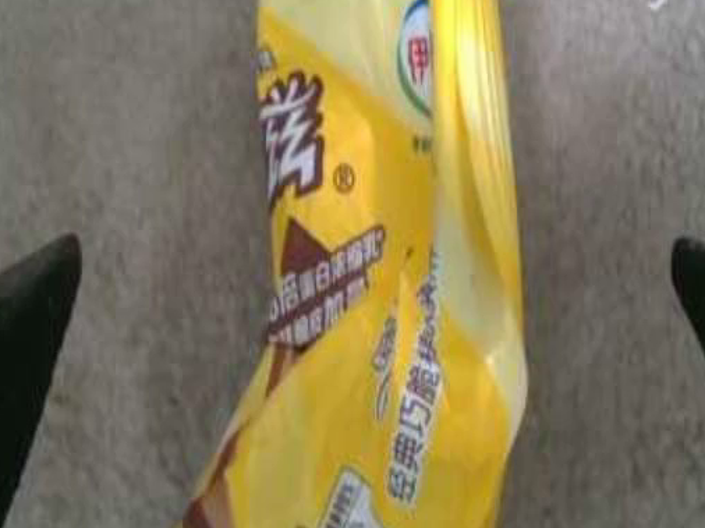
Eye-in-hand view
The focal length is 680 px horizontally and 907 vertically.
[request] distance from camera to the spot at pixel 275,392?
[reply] It's 5.3in away.
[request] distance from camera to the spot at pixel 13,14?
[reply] It's 6.5in away.
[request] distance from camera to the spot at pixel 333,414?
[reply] It's 5.0in away.
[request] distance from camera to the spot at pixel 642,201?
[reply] It's 6.1in away.
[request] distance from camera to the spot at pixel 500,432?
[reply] It's 4.6in away.
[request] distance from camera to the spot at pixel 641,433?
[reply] It's 6.0in away.
